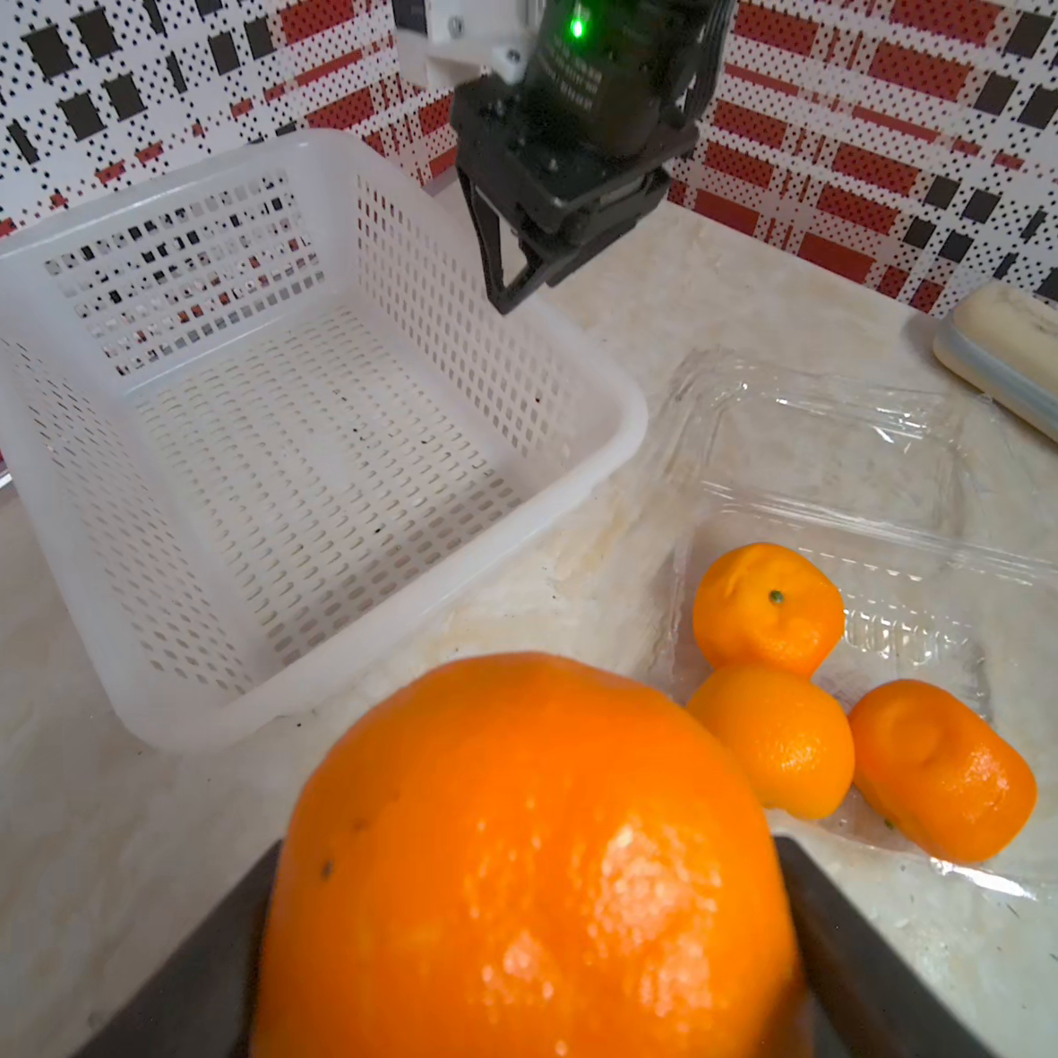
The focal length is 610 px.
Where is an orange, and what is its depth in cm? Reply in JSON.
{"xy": [530, 908], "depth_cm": 6.3}
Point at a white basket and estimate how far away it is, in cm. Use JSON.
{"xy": [285, 434], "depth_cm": 42.1}
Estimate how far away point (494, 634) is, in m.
0.352
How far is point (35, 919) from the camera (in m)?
0.278
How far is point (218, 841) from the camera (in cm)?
29.5
